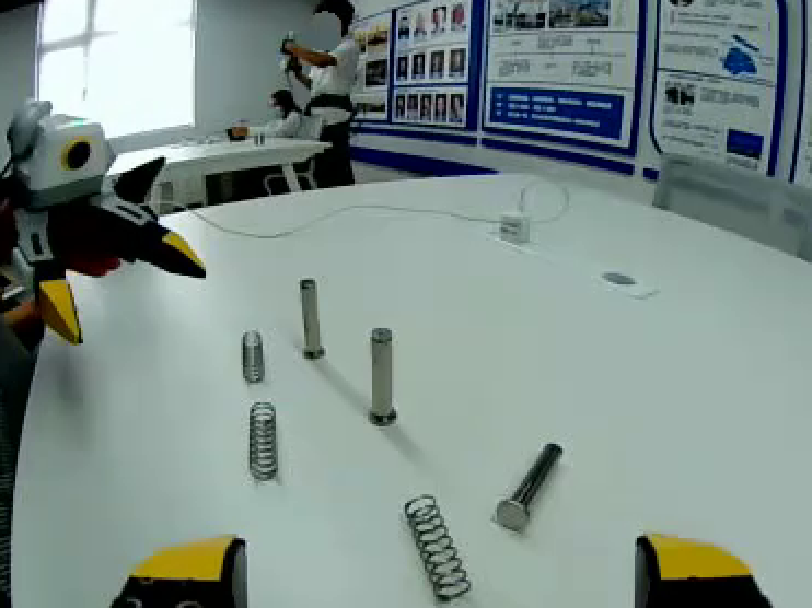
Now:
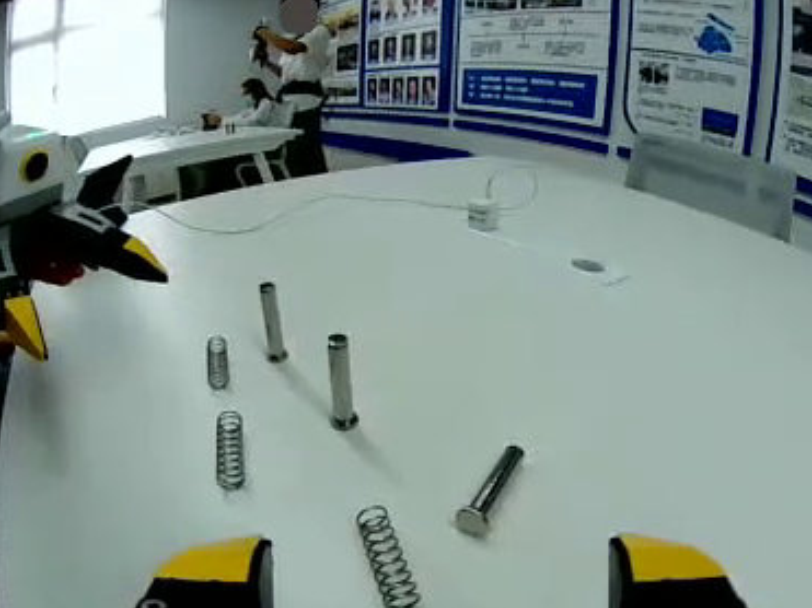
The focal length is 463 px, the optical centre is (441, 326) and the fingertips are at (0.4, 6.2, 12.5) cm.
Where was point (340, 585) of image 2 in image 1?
[385, 573]
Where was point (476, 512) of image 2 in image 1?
[518, 505]
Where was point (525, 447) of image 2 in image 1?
[564, 445]
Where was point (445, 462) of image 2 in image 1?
[481, 459]
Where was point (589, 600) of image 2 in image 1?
[616, 597]
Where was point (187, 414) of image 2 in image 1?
[218, 406]
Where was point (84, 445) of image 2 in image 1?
[110, 433]
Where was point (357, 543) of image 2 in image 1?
[405, 532]
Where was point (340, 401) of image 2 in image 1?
[379, 396]
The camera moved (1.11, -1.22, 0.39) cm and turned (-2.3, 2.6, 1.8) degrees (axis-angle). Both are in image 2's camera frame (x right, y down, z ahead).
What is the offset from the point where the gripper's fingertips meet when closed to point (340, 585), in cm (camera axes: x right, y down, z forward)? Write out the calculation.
Match in image 1: (385, 573)
Lens distortion: too large to triangulate
Estimated depth ≈ 17.3 cm
Right of the camera ≈ -4.4 cm
Down from the camera ≈ 11.1 cm
Offset = (right, down, depth) - fingertips = (-4.4, 11.1, 17.3) - (0.4, 6.2, 12.5) = (-4.8, 4.9, 4.8) cm
Between the fingers? no
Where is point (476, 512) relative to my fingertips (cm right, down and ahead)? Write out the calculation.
Match in image 1: (518, 505)
Lens distortion: small
Without the rotation = (518, 505) rotated by (2.3, -2.6, -1.8) degrees = (501, 481)
Parallax in y = 481 - 512 = -31 px
Pixels from centre = 481 - 326 = 155 px
Depth = (focal length · move down - pixels from centre · move ahead) / parallax = (463 · (-1.22) - 155 · 0.39) / (-31) = (-564.86 - 60.45) / (-31) = -625.31 / (-31) = 20.2 cm
Right of the camera ≈ 1.6 cm
Down from the camera ≈ 8.7 cm
Offset = (right, down, depth) - fingertips = (1.6, 8.7, 20.2) - (0.4, 6.2, 12.5) = (1.2, 2.5, 7.7) cm
Between the fingers? no
